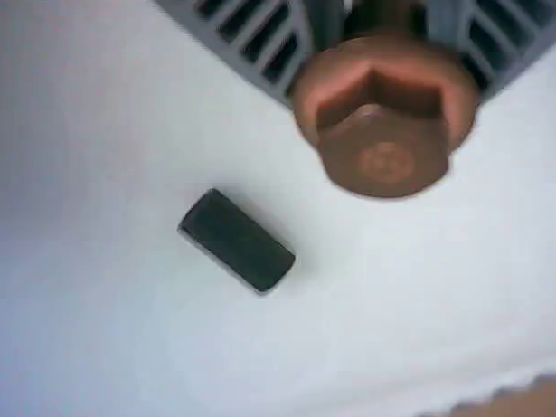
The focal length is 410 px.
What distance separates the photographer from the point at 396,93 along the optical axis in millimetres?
71

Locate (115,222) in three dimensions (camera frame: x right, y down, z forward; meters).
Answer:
(-0.108, 0.010, 0.273)

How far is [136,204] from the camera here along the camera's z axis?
10.66 inches

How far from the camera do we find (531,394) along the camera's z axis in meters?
0.229

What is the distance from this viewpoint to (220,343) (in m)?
0.251

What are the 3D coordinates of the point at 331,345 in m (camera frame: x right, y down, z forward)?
(0.032, 0.083, 0.247)

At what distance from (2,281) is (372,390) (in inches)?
9.61

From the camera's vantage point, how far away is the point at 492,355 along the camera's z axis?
9.41 inches

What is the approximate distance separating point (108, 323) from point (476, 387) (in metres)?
0.224

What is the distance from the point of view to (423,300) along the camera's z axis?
253 millimetres

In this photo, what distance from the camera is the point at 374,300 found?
25.6 cm

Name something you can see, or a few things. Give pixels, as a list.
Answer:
- bolt (382, 131)

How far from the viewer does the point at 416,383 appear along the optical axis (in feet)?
0.774

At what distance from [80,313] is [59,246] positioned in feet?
0.154
